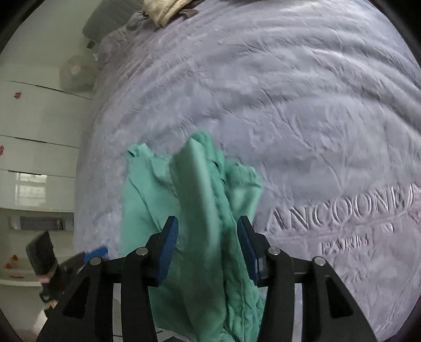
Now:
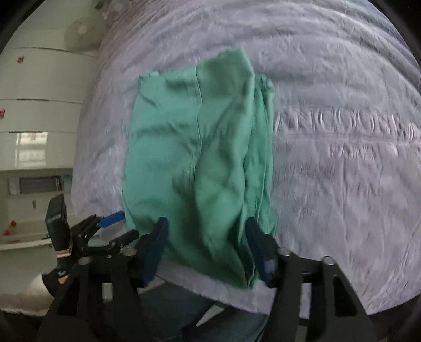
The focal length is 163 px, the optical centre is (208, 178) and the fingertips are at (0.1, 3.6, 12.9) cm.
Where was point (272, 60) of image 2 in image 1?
[265, 141]
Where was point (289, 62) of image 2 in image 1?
[283, 143]
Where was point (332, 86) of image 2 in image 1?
[330, 170]
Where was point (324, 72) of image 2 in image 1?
[322, 153]
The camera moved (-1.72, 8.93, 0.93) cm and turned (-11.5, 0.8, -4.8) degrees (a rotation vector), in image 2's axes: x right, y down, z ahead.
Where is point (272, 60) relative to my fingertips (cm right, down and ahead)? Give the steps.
In image 1: (265, 141)
Lens distortion: too large to triangulate
Depth ~ 16.9 cm
Right of the camera ~ 9.1 cm
Down from the camera ~ -16.5 cm
Offset = (right, down, depth) - fingertips = (9.1, -16.5, 16.9) - (0.1, 3.6, 12.9) = (9.0, -20.1, 4.0) cm
Between the fingers? no
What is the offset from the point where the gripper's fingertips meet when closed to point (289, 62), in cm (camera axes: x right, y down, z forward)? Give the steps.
In image 1: (283, 143)
Lens distortion: too large to triangulate
Depth ~ 15.7 cm
Right of the camera ~ 11.0 cm
Down from the camera ~ -15.7 cm
Offset = (right, down, depth) - fingertips = (11.0, -15.7, 15.7) - (0.1, 3.6, 12.9) = (10.9, -19.3, 2.8) cm
Between the fingers? no
